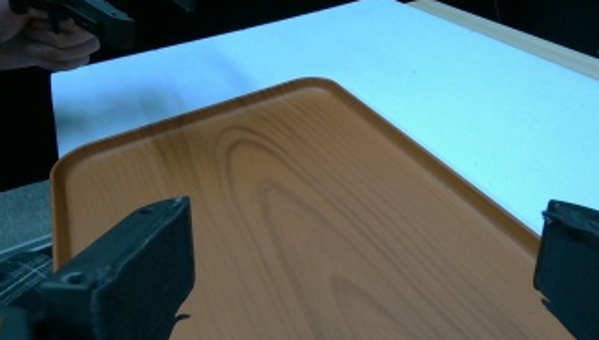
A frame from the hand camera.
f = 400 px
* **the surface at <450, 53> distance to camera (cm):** 47.1
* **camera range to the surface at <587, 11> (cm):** 122.6
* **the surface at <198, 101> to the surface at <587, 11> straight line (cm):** 137.0
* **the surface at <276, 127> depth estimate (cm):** 37.5
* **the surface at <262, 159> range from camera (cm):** 33.8
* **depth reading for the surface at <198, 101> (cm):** 43.3
